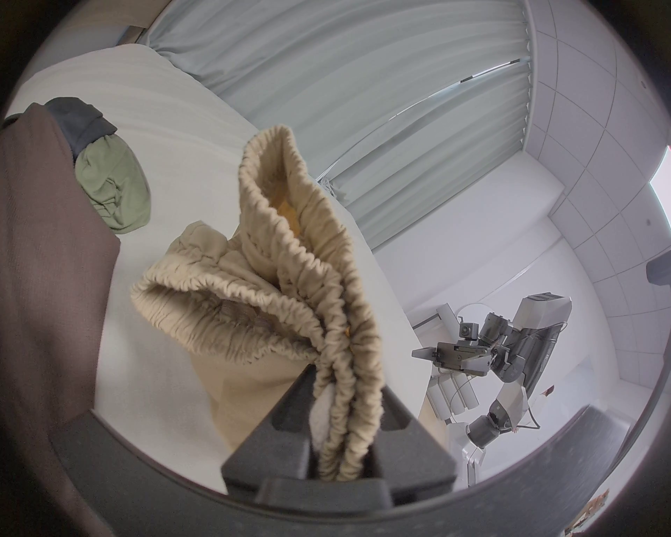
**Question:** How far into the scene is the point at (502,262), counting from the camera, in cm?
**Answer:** about 197.1 cm

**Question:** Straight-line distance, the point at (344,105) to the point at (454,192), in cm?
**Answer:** about 172.5 cm

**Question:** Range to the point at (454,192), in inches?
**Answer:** about 73.8 in

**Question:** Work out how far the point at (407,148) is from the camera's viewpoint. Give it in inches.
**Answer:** about 48.0 in

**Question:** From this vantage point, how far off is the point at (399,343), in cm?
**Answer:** about 68.9 cm

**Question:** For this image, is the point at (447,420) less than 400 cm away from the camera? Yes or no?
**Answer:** yes

